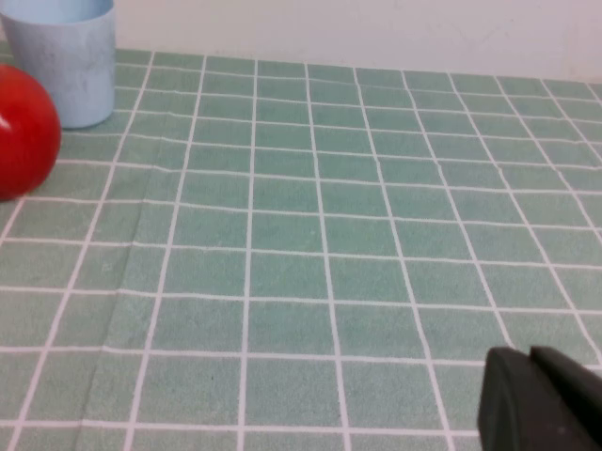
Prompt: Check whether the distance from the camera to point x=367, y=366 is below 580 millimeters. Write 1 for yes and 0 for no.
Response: 1

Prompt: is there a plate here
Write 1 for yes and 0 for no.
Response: 0

